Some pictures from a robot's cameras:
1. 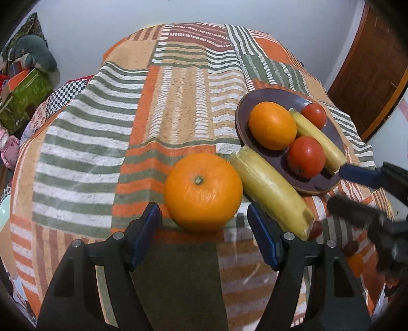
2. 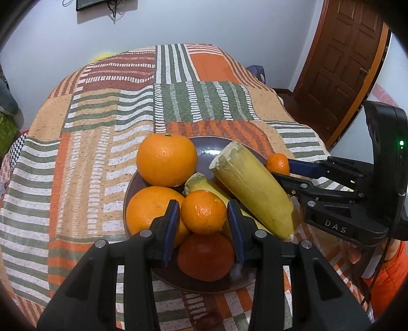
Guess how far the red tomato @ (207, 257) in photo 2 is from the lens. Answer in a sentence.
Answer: Measured from the camera, the red tomato @ (207, 257) in photo 2 is 10.8 centimetres away.
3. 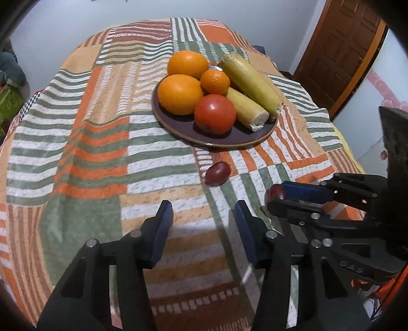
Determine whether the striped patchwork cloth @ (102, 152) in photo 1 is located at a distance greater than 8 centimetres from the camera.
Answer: yes
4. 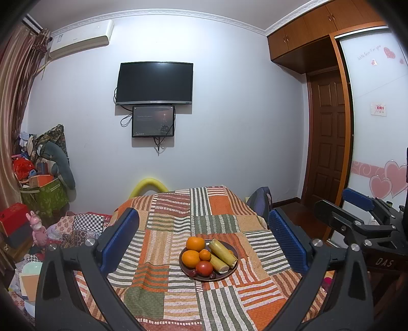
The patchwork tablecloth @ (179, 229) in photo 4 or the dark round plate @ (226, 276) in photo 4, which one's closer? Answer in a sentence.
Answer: Between the patchwork tablecloth @ (179, 229) in photo 4 and the dark round plate @ (226, 276) in photo 4, the nearer to the camera turns out to be the dark round plate.
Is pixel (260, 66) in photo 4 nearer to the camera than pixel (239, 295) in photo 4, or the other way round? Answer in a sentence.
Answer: Measured from the camera, the closer of pixel (239, 295) in photo 4 and pixel (260, 66) in photo 4 is pixel (239, 295) in photo 4.
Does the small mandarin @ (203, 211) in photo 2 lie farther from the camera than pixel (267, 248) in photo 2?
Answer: yes
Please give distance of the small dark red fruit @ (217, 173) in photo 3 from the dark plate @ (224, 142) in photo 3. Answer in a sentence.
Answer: Between the small dark red fruit @ (217, 173) in photo 3 and the dark plate @ (224, 142) in photo 3, the distance is 5.2 centimetres.
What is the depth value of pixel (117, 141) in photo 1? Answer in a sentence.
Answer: In camera coordinates, pixel (117, 141) in photo 1 has a depth of 17.4 centimetres.
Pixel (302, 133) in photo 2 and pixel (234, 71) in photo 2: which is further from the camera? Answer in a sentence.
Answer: Checking pixel (302, 133) in photo 2 against pixel (234, 71) in photo 2, the farther from the camera turns out to be pixel (234, 71) in photo 2.
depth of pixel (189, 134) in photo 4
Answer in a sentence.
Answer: The estimated depth of pixel (189, 134) in photo 4 from the camera is 149.8 centimetres.
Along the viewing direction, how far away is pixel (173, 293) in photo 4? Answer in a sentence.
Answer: The scene depth at pixel (173, 293) in photo 4 is 30.1 centimetres.
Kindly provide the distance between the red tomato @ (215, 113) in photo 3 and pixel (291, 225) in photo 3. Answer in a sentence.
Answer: Between the red tomato @ (215, 113) in photo 3 and pixel (291, 225) in photo 3, the distance is 14.6 centimetres.
